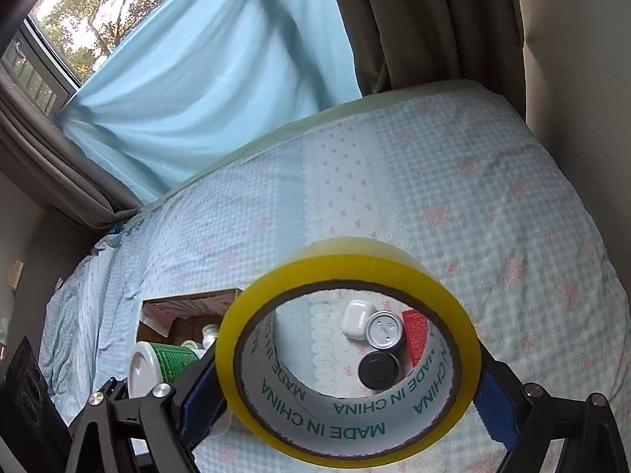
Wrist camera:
The cardboard box at (x=172, y=320) would fall on which page of a book spread, left or right, if the image is printed as-is? Format: JSON -> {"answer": "left"}
Because of the cardboard box at (x=172, y=320), which side of the frame is the safe lane, right or left? Format: JSON -> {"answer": "right"}
